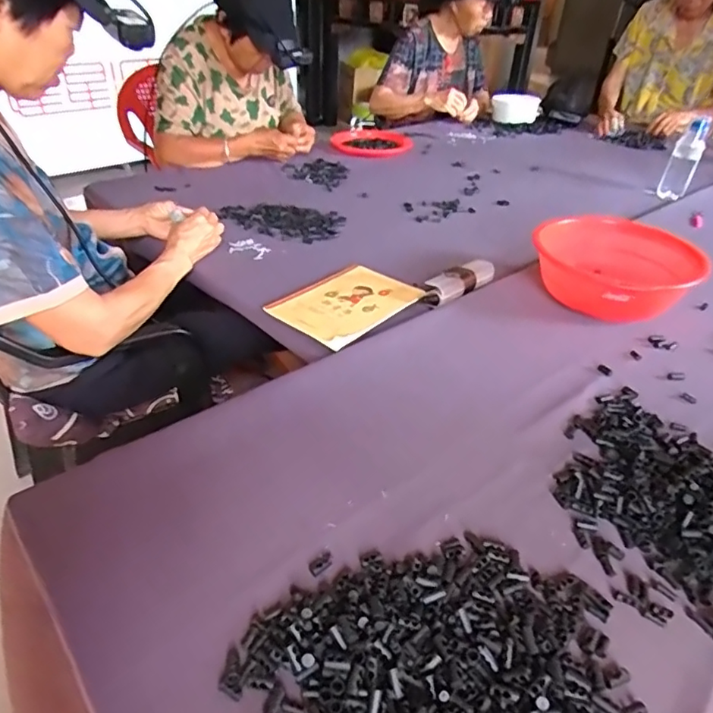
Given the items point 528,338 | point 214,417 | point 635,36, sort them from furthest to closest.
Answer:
point 635,36, point 528,338, point 214,417

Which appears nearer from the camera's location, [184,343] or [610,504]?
[610,504]

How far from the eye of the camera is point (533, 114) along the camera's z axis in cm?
204.5

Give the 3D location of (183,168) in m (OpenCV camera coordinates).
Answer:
(-0.454, -0.496, 1.435)

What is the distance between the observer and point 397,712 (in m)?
0.36

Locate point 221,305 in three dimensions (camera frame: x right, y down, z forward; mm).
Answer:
(-245, -93, 987)

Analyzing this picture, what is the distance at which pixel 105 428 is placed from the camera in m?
0.89

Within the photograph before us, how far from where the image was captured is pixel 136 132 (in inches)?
65.18

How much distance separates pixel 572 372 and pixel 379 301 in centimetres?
29.8

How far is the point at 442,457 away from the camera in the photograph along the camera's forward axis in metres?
0.56

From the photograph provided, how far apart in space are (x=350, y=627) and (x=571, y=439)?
13.14 inches

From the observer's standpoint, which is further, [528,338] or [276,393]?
[528,338]

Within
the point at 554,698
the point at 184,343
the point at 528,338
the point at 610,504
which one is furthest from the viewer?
the point at 184,343

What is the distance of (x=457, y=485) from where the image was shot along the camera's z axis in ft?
1.75

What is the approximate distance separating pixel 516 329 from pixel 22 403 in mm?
745

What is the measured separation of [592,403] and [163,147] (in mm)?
1242

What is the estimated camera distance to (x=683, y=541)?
0.48 m

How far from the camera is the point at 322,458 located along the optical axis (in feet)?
1.80

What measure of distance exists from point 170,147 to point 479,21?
1.29 metres

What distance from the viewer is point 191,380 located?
936 millimetres

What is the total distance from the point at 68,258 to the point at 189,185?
0.67 metres

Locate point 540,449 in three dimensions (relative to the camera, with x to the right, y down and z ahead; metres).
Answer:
(0.197, 0.100, 0.584)

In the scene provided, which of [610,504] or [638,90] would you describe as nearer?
[610,504]
